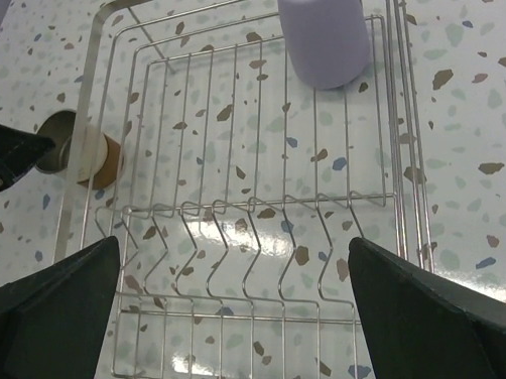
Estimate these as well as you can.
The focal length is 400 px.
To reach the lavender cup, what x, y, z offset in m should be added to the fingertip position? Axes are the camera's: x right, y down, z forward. (0.076, -0.155, 0.182)
